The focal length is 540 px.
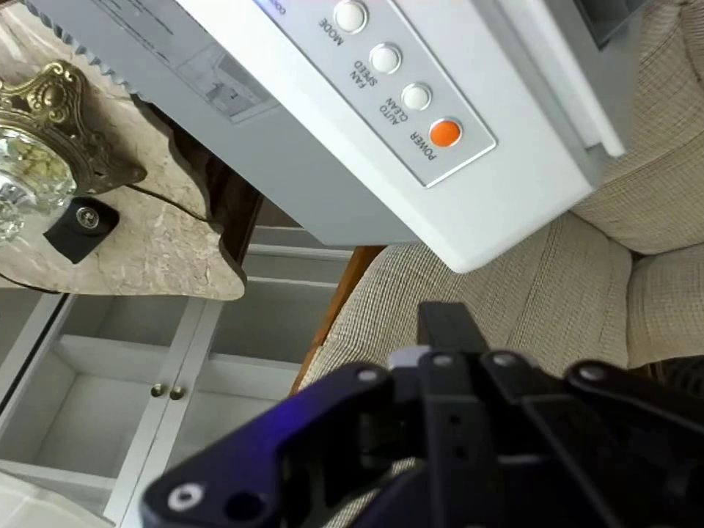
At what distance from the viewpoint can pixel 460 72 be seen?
10.27 inches

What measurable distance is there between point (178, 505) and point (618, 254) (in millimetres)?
933

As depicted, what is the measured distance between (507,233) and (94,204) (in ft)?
2.195

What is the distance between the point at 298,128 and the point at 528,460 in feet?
0.872

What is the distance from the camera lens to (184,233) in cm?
83.7

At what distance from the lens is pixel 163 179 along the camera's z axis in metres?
0.742

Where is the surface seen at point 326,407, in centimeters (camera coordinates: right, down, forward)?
(-0.5, 2.9, 10.8)

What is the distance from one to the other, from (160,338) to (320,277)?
0.529m

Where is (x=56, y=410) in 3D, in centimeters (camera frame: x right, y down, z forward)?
(-92.7, 45.9, 167.9)

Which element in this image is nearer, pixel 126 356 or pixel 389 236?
pixel 389 236

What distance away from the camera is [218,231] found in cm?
83.2

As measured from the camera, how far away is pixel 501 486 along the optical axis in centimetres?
7.9

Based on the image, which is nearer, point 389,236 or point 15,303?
point 389,236

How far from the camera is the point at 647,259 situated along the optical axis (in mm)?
894

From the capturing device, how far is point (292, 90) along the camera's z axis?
268mm

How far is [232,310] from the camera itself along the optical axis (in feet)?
5.565

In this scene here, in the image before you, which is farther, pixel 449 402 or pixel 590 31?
pixel 590 31
